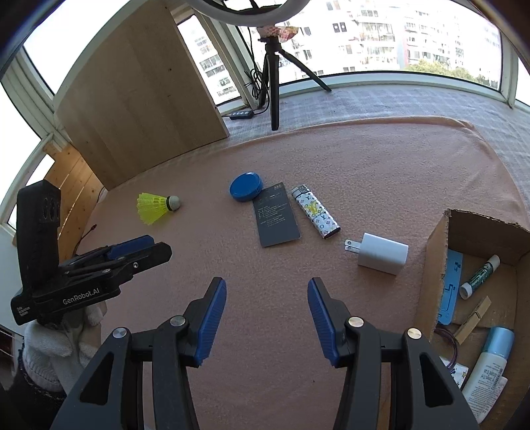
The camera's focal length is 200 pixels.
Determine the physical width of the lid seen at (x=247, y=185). around 5.0 cm
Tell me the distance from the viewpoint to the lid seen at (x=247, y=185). around 29.4 cm
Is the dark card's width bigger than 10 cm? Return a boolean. false
